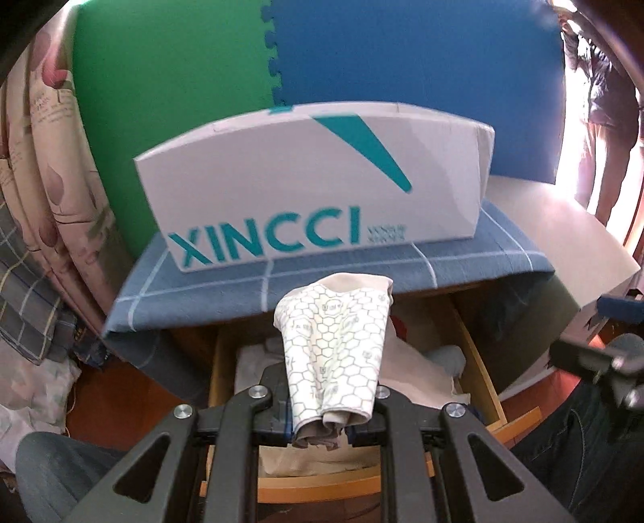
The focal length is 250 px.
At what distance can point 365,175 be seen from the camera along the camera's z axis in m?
0.165

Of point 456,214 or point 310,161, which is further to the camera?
point 456,214

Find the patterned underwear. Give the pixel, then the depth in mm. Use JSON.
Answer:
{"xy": [334, 354], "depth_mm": 84}

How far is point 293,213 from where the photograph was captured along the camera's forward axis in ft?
0.604

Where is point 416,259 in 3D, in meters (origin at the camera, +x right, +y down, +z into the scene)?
(0.088, -0.016, 0.211)

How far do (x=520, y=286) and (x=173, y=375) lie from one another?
478 mm

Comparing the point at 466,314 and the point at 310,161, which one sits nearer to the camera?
the point at 310,161

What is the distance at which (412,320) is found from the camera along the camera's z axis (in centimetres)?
43.7

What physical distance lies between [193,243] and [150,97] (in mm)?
540

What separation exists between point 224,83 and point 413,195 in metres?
0.525

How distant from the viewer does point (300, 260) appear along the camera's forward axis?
0.220 metres

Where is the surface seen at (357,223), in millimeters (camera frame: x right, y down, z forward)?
(31, -43, 194)

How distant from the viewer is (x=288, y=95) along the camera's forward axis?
45.0 cm

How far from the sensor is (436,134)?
0.143 meters

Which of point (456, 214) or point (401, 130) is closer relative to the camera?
point (401, 130)

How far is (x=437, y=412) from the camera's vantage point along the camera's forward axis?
0.070 m

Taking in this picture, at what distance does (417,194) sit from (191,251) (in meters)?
0.195

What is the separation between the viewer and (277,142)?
0.475 feet
